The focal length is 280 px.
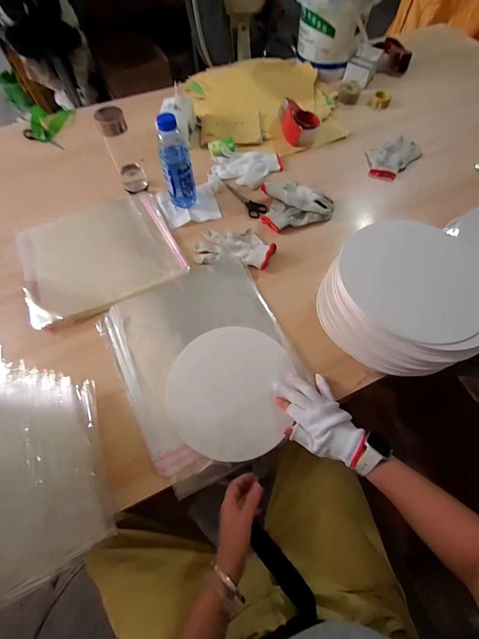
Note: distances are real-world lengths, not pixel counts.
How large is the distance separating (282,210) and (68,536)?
0.735 m

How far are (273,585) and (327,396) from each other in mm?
295

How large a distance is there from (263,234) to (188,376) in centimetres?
38.5

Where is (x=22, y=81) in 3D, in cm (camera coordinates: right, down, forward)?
(-139.1, -152.7, 177.9)

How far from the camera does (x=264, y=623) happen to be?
1.270 feet

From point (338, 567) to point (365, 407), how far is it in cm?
77.7

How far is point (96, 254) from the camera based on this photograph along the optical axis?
0.708 metres

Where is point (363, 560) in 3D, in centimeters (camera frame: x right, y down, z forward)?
(19.3, 37.6, 43.2)

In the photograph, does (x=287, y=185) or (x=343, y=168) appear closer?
(x=287, y=185)

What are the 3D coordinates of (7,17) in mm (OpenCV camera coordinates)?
(-1109, -1442, 1323)

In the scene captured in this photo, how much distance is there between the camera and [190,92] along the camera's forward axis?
0.962 meters

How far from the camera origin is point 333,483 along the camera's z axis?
1.619 feet

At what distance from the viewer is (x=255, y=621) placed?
15.41 inches

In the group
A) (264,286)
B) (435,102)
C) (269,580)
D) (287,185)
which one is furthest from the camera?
(435,102)

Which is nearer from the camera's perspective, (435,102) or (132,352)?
(132,352)

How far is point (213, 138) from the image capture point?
2.728 ft

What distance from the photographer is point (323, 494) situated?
0.484m

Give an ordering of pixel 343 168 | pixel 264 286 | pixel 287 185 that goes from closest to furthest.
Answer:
pixel 264 286
pixel 287 185
pixel 343 168

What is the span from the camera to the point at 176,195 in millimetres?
700

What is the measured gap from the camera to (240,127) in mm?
870

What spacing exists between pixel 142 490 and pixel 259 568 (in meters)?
0.227

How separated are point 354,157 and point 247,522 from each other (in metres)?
0.944

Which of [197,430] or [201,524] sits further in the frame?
[201,524]
